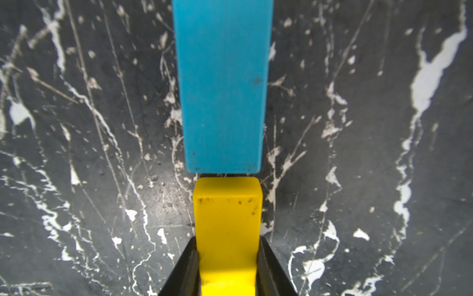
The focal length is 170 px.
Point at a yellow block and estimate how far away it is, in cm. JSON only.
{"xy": [227, 198], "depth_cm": 6.4}
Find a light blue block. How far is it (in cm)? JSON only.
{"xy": [215, 121], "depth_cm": 5.8}
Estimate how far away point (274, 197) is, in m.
0.086
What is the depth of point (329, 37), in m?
0.062
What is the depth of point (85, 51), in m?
0.064
